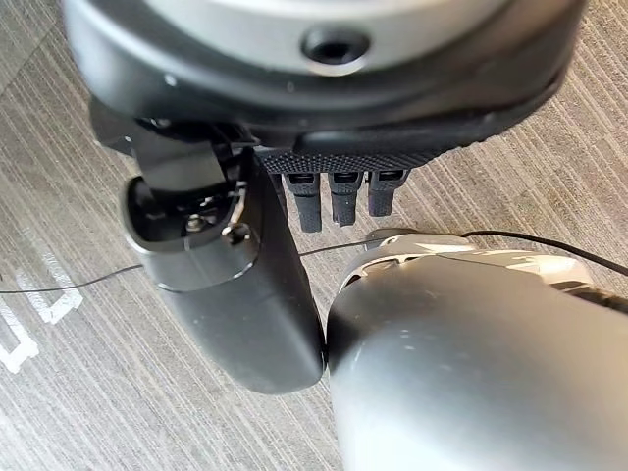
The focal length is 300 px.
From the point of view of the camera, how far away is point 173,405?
70.5 cm

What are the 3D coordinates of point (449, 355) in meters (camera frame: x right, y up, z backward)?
(0.062, -0.049, -0.133)

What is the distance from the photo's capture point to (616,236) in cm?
58.8

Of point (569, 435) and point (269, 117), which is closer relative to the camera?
point (269, 117)

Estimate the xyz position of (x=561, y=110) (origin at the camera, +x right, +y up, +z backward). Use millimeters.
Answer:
(480, 262, -562)

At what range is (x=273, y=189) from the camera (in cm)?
7.9

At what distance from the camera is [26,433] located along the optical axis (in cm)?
79.9

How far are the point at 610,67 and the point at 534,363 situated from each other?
75.1 cm

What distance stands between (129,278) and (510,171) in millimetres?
846

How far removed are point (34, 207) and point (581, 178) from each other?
119.5cm

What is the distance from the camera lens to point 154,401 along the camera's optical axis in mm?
711

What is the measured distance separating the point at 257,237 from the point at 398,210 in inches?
22.40

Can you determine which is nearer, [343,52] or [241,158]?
[343,52]

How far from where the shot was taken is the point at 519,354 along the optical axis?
12.3 cm

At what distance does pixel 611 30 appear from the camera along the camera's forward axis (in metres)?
0.537

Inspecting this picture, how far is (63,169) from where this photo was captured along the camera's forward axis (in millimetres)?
679

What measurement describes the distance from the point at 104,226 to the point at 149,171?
0.752m

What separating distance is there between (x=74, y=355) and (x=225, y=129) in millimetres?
930

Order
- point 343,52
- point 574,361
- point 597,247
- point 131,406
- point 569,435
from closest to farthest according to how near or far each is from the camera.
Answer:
point 343,52
point 569,435
point 574,361
point 597,247
point 131,406

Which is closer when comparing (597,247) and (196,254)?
(196,254)

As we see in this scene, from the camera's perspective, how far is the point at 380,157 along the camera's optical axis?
82 mm

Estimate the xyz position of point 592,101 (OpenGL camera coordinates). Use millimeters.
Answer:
(536, 277, -554)

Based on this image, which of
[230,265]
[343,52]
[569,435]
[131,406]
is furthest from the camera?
[131,406]
